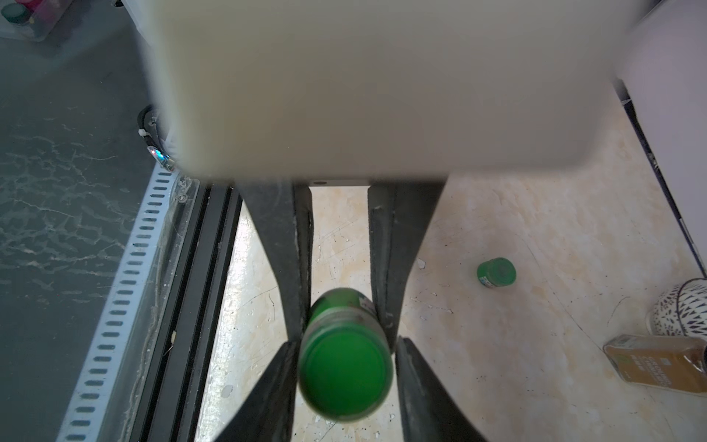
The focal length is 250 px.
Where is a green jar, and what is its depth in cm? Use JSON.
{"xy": [344, 365], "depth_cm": 8.3}
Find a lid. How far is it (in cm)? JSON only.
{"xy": [502, 270], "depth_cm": 31.8}
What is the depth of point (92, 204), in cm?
33.7
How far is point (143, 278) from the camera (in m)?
0.310
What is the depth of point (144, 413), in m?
0.263
